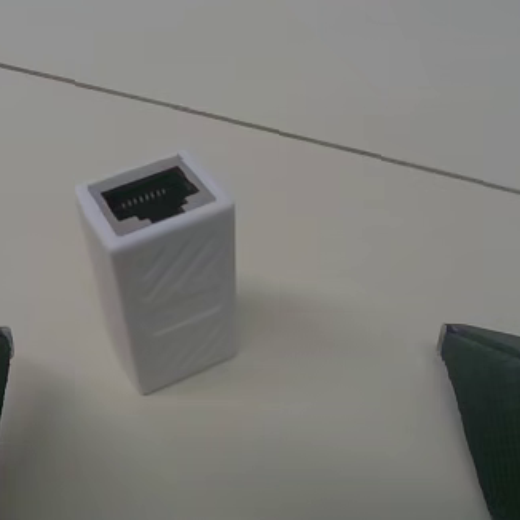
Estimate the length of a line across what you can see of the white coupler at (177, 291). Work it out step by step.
Actual size ≈ 3.5 cm
Edges: (145, 165), (198, 372)
Size in the image = sqrt((198 - 145)^2 + (372 - 165)^2) = 214 px
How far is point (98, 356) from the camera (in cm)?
11.0
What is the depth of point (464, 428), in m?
0.09
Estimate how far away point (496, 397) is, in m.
0.08
